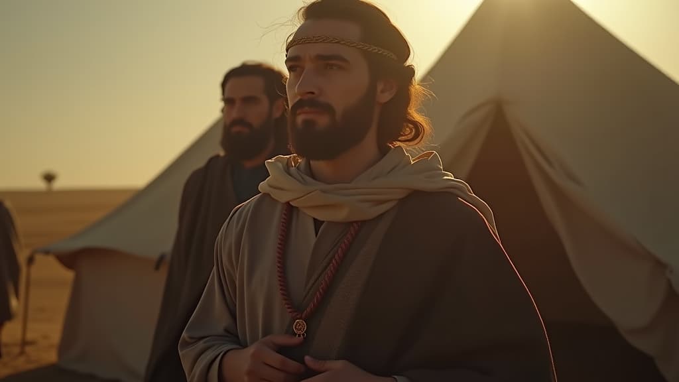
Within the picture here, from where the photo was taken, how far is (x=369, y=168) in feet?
6.61

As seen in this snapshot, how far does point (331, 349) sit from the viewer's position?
1836 millimetres

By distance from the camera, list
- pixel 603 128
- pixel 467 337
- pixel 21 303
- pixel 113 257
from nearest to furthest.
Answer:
1. pixel 467 337
2. pixel 603 128
3. pixel 113 257
4. pixel 21 303

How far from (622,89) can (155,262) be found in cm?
353

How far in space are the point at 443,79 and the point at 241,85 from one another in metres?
2.65

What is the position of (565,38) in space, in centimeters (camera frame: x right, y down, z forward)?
(162, -109, 584)

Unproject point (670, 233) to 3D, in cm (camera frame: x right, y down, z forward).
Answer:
(178, 23, 442)

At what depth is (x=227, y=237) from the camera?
6.97ft

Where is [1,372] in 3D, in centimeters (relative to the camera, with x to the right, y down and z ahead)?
(-290, 156, 702)

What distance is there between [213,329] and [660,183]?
357 centimetres

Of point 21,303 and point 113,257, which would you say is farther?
point 21,303

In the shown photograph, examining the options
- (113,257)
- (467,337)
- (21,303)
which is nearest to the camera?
(467,337)

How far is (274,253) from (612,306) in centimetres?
300

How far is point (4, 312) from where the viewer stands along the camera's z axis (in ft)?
24.6

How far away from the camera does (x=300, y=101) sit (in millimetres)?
1923

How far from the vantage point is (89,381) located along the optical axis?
257 inches

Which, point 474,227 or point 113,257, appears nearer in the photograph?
point 474,227

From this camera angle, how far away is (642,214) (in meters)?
4.57

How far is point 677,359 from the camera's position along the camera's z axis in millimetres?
4238

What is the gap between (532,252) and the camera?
297 inches

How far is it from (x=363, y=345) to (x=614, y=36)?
470 cm

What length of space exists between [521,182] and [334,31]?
18.1 ft
